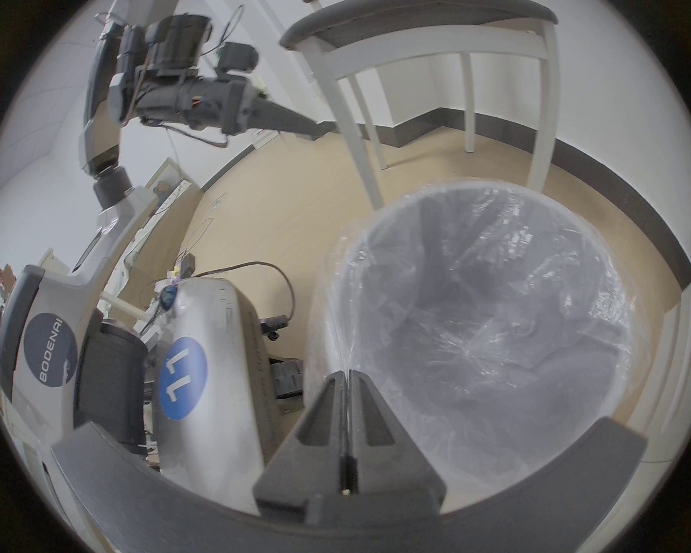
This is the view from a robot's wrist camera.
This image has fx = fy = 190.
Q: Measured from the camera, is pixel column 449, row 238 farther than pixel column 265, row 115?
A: yes
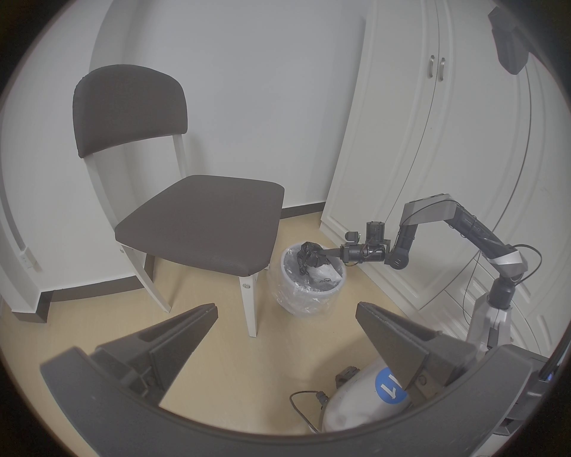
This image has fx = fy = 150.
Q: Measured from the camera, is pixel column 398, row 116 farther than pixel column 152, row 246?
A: yes
